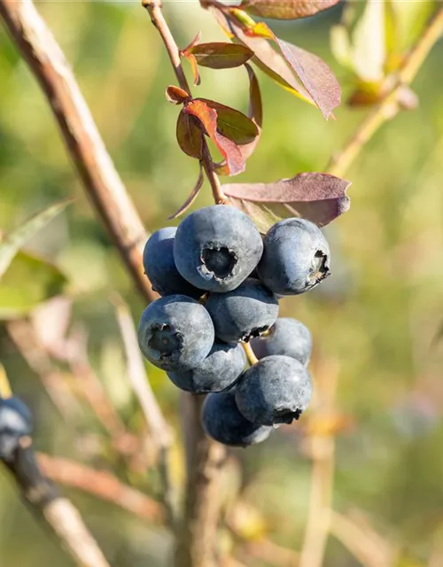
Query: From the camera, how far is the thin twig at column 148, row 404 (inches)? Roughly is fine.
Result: Somewhere near 11 inches.
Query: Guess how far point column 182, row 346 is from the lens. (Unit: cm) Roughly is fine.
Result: Depth: 18 centimetres.
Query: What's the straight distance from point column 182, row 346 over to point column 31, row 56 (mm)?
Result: About 82 millimetres, straight-line.
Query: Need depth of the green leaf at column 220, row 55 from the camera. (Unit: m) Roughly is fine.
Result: Around 0.19 metres.
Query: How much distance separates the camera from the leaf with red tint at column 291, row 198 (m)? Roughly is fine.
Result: I'd estimate 0.19 metres.
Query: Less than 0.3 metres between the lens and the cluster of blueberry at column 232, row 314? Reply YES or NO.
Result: YES
